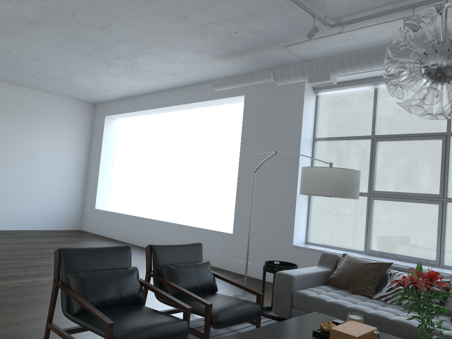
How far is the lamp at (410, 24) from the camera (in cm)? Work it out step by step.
Edge pixels: (413, 7), (417, 31)
Actual span ≈ 23.0 cm
Span in pixels = √((417 - 413)² + (31 - 7)²) = 24 px
Focal length ≈ 390 px
Depth = focal length × actual span / span in pixels = 390 × 23.0 / 24 = 373.8 cm
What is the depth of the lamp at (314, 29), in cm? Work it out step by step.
Edge pixels: (315, 17), (308, 38)
Actual span ≈ 23.5 cm
Span in pixels = √((315 - 308)² + (38 - 17)²) = 22 px
Depth = focal length × actual span / span in pixels = 390 × 23.5 / 22 = 416.6 cm
